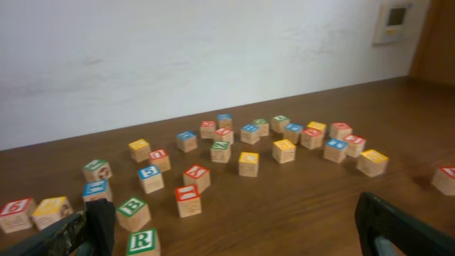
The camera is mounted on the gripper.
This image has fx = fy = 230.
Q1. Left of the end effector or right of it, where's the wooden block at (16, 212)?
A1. left

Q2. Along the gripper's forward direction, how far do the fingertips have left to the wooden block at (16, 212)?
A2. 15.4 cm

